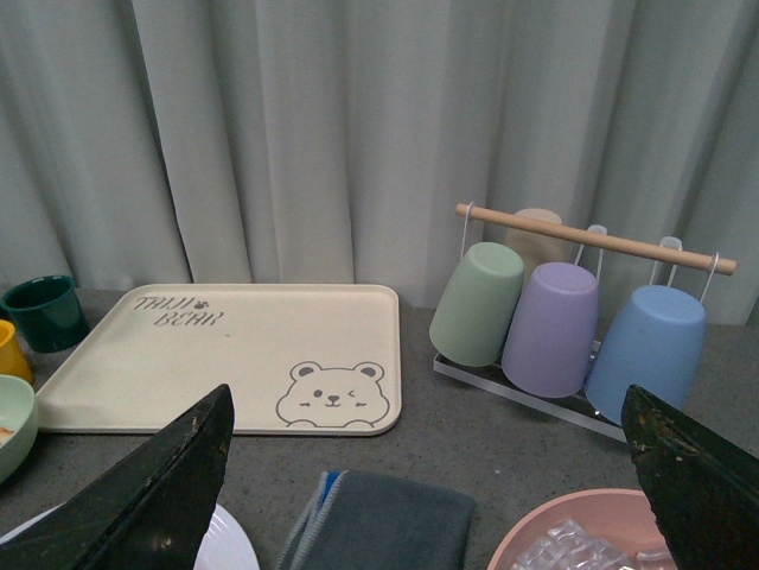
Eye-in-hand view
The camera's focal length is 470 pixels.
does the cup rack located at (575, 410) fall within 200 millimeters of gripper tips No
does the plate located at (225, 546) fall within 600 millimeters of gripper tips Yes
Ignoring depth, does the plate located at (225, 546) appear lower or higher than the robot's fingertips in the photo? Lower
